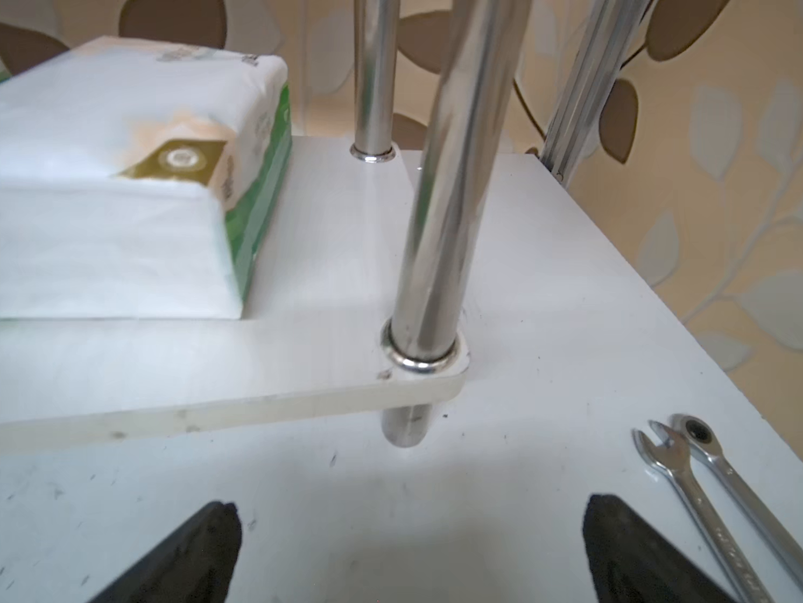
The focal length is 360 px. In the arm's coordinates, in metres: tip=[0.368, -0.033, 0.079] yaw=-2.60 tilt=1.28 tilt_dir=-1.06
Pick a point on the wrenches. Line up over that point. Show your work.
Wrenches: pixel (705, 513)
Going straight down, the gripper lands at: (384, 593)
Error right in the picture ≈ 0.158 m
Error up in the picture ≈ 0.034 m
Picture right, in the arm's axes = (cos(yaw), sin(yaw)) = (cos(-2.60), sin(-2.60)) = (-0.857, -0.516)
Picture up, in the arm's axes = (-sin(yaw), cos(yaw)) = (0.516, -0.857)
Move = error right × picture right + error up × picture up = 0.158 × (-0.857, -0.516) + 0.034 × (0.516, -0.857) = (-0.118, -0.111) m
New position = tip + move = (0.368, -0.033) + (-0.118, -0.111) = (0.250, -0.144) m
Length of the move = √((-0.118)² + (-0.111)²) = 0.162 m
Lined up before the move (within 0.02 m)? 0.162 ≥ 0.02, so no
